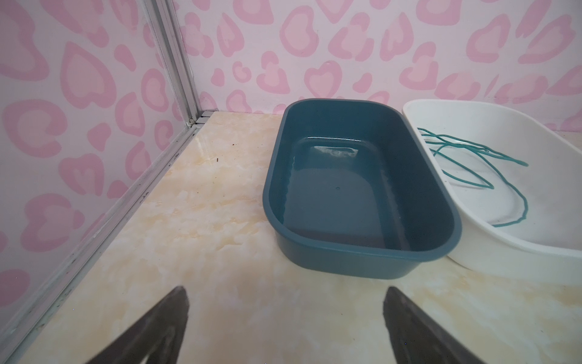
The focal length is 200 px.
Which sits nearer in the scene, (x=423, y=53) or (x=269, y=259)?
(x=269, y=259)

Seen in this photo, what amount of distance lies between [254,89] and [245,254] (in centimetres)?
34.3

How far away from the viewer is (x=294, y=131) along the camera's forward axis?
0.319m

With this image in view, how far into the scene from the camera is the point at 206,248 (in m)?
0.221

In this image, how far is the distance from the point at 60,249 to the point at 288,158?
1.014 ft

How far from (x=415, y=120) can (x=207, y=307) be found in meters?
0.367

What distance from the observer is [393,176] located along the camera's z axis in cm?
27.2

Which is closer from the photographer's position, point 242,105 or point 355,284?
point 355,284

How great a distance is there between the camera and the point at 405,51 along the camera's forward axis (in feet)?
1.186

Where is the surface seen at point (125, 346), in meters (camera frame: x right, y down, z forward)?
(-0.049, 0.047, 0.063)

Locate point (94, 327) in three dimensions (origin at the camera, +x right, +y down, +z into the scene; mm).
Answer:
(-160, 115, 173)

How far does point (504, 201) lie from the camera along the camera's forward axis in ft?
0.829

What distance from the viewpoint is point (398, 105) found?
0.420 m

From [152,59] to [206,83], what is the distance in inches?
4.13

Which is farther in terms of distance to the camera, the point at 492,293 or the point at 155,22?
the point at 155,22

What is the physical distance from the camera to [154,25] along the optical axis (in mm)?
359

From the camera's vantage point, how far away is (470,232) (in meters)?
0.171

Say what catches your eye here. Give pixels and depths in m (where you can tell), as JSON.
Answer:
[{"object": "blue tray", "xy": [346, 262], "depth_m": 0.164}, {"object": "dark green cable", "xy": [447, 143]}, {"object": "white tray", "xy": [504, 255], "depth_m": 0.161}]
